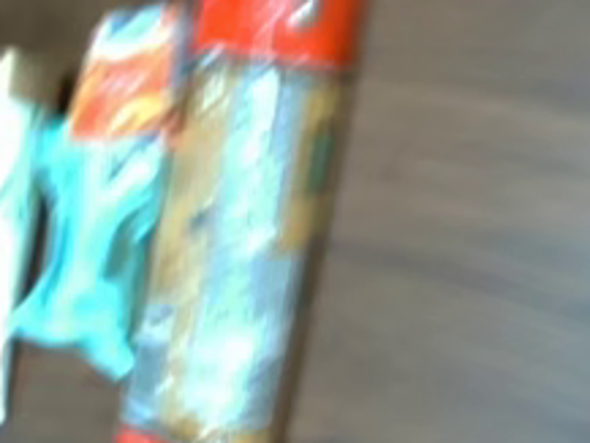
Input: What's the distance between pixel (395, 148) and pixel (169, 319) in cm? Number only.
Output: 13.2
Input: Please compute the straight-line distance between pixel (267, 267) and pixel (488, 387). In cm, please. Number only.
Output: 10.7
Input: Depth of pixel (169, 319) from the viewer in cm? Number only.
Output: 41.8
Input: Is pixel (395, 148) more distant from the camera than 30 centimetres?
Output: yes
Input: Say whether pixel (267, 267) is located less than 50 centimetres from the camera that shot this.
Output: yes
